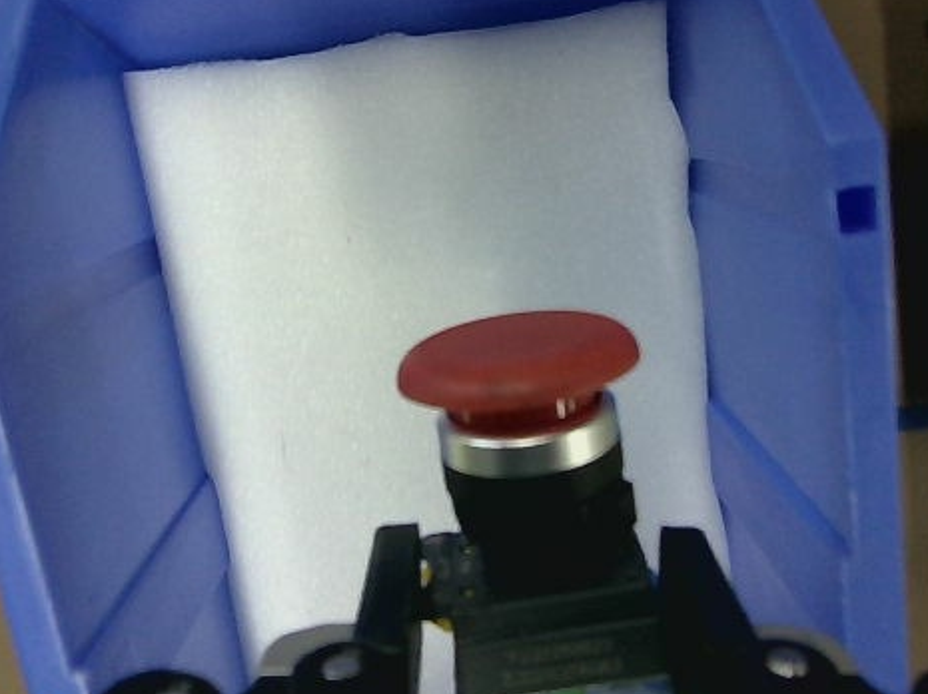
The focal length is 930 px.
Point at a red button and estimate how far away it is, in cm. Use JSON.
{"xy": [517, 373], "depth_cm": 13.3}
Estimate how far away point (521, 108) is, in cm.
29.3
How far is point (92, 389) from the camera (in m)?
0.241
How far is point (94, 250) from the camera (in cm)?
25.4
